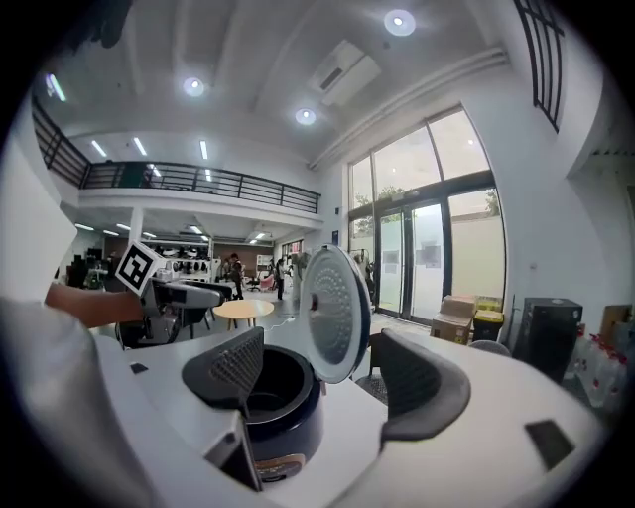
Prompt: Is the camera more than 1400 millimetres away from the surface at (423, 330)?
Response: yes

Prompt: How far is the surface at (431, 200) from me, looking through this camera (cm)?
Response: ~252.0 centimetres

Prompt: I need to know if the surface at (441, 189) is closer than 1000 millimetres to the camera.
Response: no

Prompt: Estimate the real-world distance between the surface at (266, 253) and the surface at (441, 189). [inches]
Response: ~262.0 inches

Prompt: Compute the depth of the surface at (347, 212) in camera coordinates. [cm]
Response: ~442.4 centimetres

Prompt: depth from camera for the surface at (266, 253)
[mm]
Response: ~6733 millimetres

